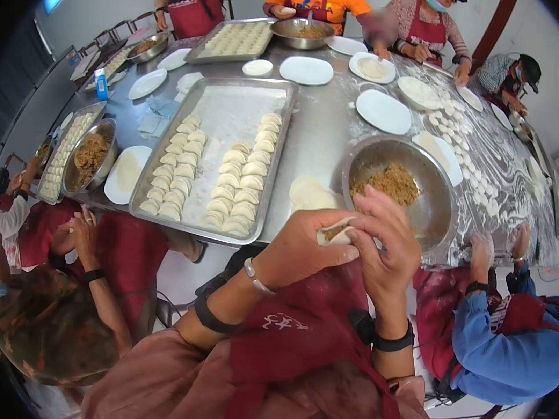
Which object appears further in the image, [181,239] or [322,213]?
[181,239]

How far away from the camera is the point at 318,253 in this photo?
223 millimetres

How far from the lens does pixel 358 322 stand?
0.886 ft

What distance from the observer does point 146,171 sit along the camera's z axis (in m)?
0.47

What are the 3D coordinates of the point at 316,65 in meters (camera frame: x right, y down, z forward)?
(0.125, -0.514, 0.633)

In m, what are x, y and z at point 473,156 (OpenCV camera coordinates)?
(0.718, -0.204, 0.532)

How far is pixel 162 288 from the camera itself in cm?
98.5

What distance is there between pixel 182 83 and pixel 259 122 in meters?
0.39

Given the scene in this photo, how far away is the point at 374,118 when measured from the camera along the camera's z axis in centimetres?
53.6

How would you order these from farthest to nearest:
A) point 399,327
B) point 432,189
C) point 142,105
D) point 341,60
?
point 341,60
point 142,105
point 432,189
point 399,327

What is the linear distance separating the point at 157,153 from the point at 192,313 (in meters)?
0.43

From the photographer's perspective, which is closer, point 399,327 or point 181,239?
point 399,327

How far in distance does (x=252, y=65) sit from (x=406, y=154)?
0.55 m

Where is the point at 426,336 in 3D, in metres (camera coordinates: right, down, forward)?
(0.420, 0.369, 0.429)

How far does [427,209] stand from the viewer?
437 mm

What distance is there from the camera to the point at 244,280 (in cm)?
22.8

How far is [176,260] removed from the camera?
1.05 meters

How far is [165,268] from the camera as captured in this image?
1.02 metres

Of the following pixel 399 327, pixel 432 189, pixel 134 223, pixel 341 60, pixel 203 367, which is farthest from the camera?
pixel 341 60

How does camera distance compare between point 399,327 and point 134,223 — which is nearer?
point 399,327

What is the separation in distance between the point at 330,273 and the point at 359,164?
26.8 cm

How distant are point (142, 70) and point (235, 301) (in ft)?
4.14

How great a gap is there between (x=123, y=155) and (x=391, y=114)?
0.83 m
